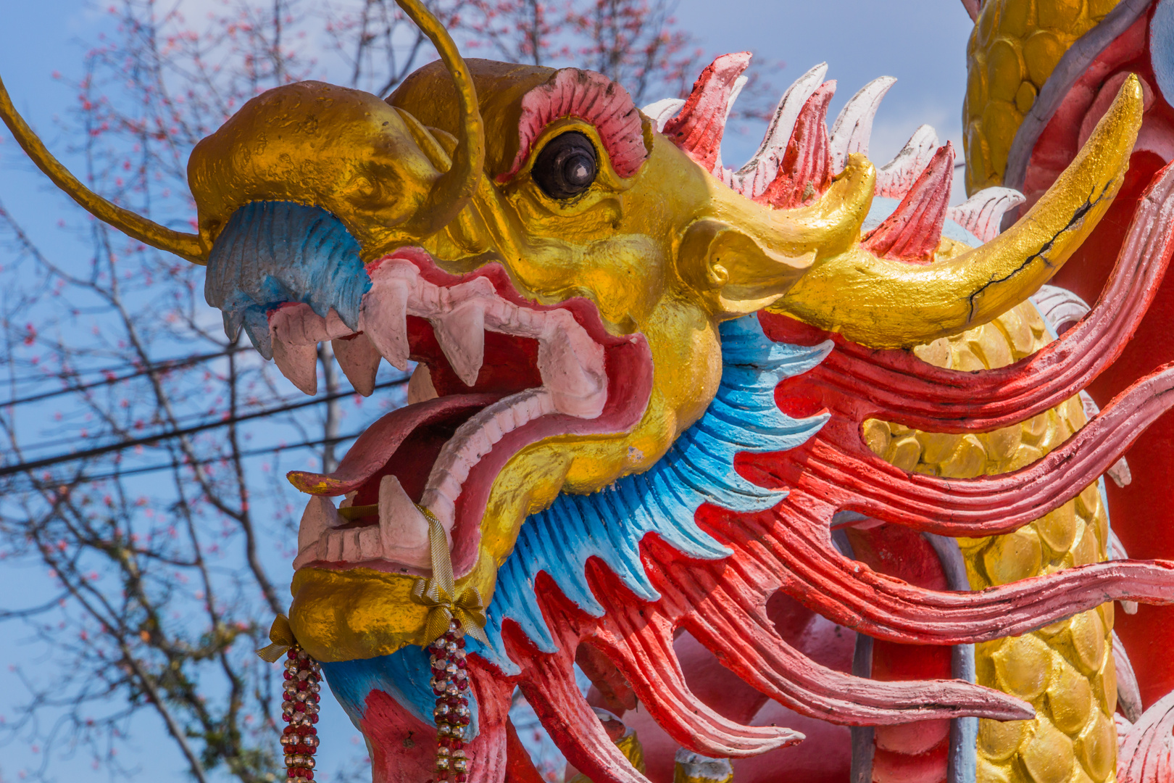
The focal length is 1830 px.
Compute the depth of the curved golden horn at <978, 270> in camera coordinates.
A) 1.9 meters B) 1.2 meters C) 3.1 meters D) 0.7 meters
A
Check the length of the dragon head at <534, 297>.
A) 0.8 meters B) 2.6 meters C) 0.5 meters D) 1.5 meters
A
